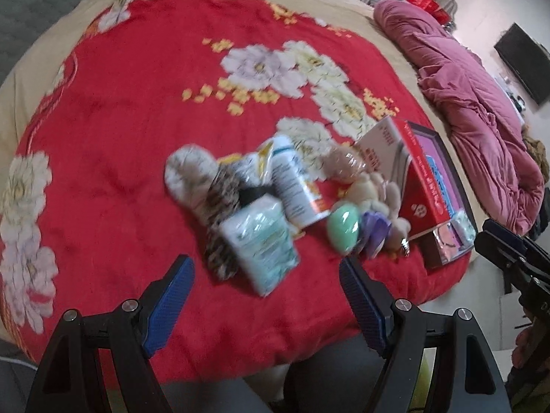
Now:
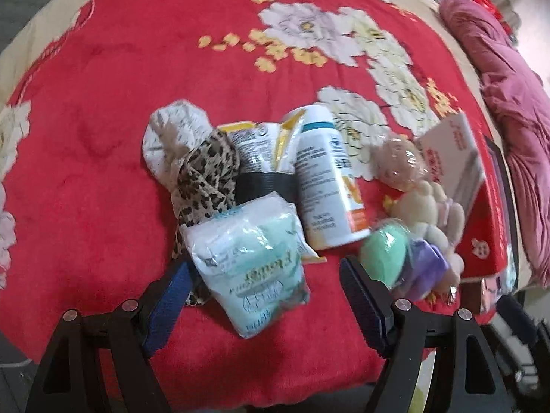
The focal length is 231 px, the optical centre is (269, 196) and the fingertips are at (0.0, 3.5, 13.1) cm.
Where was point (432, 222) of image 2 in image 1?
[374, 199]
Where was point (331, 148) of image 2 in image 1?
[294, 163]
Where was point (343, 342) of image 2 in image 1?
[332, 292]
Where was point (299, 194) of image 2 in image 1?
[279, 196]
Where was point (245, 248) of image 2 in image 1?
[259, 225]
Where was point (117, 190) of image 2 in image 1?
[151, 214]
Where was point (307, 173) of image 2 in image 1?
[281, 183]
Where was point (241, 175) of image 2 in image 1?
[240, 190]
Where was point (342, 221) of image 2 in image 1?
[309, 208]
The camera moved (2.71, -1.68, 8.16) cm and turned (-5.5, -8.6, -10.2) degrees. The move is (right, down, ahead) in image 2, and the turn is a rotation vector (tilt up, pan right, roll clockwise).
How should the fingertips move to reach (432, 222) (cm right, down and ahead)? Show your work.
Match in image 1: (374, 199)
Lens distortion: too large to triangulate
Depth by eye ≈ 16.2 cm
Right of the camera ≈ 14.1 cm
Down from the camera ≈ 2.3 cm
From the fingertips = (right, down, depth) − fingertips = (14.1, 2.3, 16.2) − (0.0, 3.5, 13.1) = (14.1, -1.2, 3.1) cm
Would the fingertips close on that exact spot? no
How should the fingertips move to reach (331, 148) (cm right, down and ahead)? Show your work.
Match in image 1: (294, 163)
Lens distortion: small
Corrected for the turn = (294, 163) rotated by (5.5, 8.6, 10.2) degrees = (338, 147)
Parallax in x = 338 − 331 = 7 px, too small to triangulate
Depth by eye ≈ 16.2 cm
Right of the camera ≈ 4.6 cm
Down from the camera ≈ -3.5 cm
From the fingertips = (right, down, depth) − fingertips = (4.6, -3.5, 16.2) − (0.0, 3.5, 13.1) = (4.6, -7.0, 3.1) cm
Would the fingertips close on that exact spot? no
